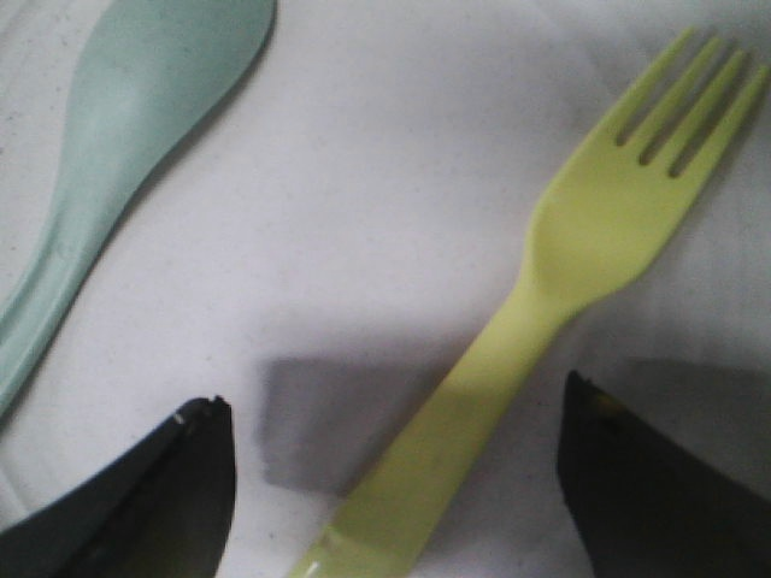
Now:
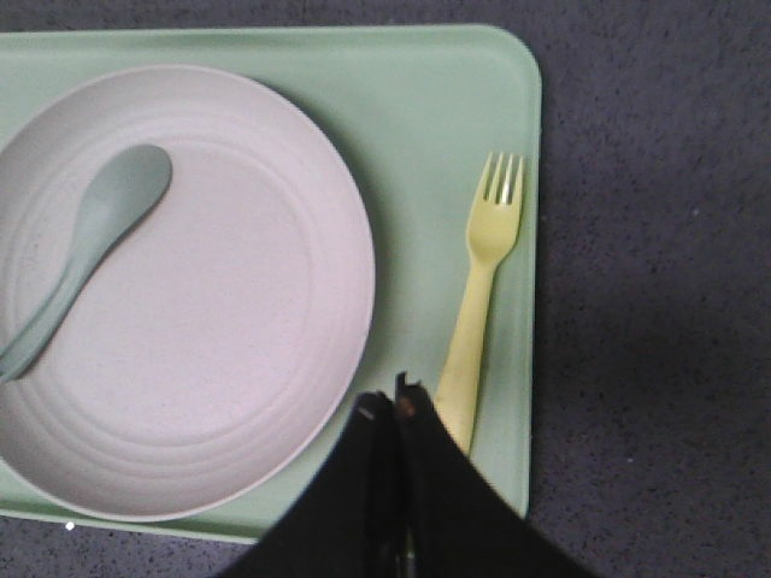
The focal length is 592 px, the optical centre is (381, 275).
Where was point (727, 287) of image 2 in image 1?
out of view
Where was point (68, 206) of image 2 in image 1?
[53, 88]
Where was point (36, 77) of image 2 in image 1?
out of view
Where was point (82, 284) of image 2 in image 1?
[91, 265]
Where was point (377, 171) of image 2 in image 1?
out of view
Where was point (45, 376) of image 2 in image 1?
[29, 450]
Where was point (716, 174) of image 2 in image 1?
out of view
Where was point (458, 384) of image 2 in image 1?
out of view
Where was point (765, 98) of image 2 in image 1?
out of view
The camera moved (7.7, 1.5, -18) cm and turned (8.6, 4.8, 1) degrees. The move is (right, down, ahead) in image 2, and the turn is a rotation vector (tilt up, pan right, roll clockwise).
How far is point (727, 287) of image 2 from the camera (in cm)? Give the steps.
Same point in image 1: out of view, so can't triangulate
Depth: about 28.4 cm
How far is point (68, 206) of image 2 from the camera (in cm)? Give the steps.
Same point in image 1: (53, 88)
Lens distortion: small
Without the rotation = (53, 88) rotated by (-8.6, -4.8, -1) degrees = (-4, 181)
Disparity in x = -4 - 68 = -72 px
Pixels from centre = -4 - 381 = -385 px
Depth = (focal length * move right - pixels from centre * move ahead) / disparity = (592 * 7.7 - (-385) * (-18)) / (-72) = (4558.4 - 6930) / (-72) = -2371.6 / (-72) = 32.9 cm
